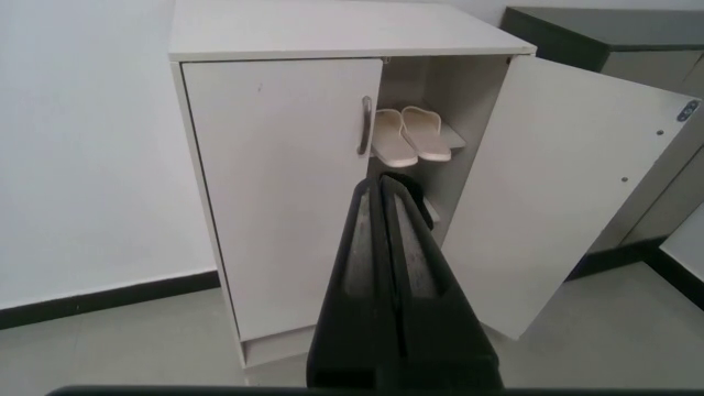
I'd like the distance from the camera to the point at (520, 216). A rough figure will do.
76 cm, roughly.
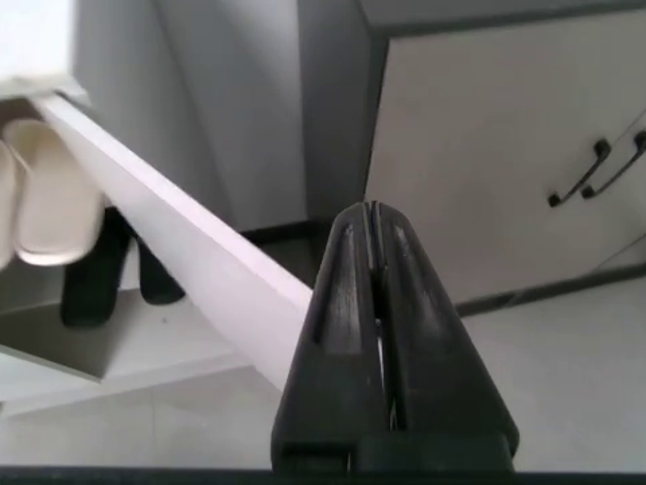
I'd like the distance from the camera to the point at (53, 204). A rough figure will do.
48 cm, roughly.
